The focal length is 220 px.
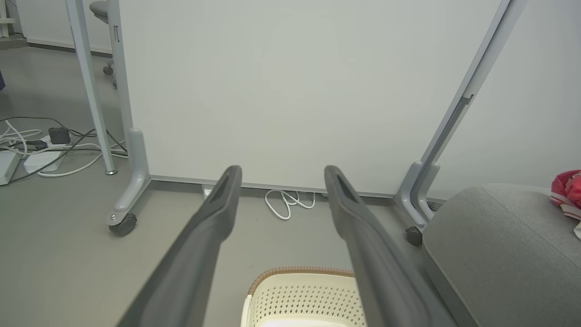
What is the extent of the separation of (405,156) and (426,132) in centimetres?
10.7

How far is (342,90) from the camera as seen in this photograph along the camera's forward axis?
0.648m

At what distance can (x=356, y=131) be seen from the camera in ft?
2.373

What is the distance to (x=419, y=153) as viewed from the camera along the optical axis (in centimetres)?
79.7

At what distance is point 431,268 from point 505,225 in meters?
0.242

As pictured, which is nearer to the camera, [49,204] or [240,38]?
[240,38]

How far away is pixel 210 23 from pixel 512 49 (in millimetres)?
861

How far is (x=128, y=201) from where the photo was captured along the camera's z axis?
0.620m

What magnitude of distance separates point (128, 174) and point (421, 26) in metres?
1.081

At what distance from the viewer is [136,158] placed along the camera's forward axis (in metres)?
0.674

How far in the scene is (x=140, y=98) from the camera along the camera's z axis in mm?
602

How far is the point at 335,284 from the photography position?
0.471 meters

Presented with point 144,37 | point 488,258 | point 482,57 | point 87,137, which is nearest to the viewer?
point 488,258

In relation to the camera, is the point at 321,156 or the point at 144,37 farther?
the point at 321,156

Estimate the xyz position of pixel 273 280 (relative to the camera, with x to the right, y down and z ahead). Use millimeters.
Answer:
(-32, 250, 441)

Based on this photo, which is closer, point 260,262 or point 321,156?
point 260,262

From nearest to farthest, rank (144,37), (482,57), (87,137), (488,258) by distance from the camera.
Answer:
1. (488,258)
2. (144,37)
3. (482,57)
4. (87,137)

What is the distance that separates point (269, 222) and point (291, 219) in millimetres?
80

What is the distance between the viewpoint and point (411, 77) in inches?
25.54

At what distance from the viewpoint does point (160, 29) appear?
1.720 feet

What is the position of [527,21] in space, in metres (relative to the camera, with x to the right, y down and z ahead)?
(0.678, -0.388, 0.581)

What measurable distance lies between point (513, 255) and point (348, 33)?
60.9 cm

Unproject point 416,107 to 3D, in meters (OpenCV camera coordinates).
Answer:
(0.405, -0.158, 0.699)
